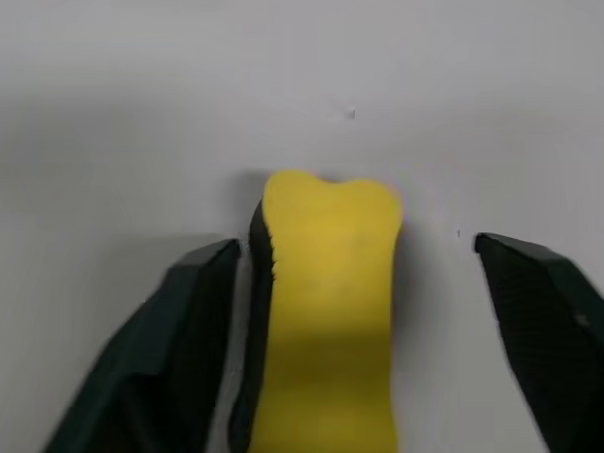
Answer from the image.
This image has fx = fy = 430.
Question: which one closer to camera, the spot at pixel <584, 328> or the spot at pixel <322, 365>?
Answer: the spot at pixel <584, 328>

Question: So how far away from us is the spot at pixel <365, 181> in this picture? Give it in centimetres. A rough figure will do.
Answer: roughly 11 centimeters

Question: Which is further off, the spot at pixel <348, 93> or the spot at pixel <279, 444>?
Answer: the spot at pixel <348, 93>

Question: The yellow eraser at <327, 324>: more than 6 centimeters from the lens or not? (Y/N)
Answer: Y

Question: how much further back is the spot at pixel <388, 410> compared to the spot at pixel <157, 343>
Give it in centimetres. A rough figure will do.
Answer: roughly 3 centimeters

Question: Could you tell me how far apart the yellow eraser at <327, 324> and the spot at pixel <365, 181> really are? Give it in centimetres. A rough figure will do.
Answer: roughly 4 centimeters

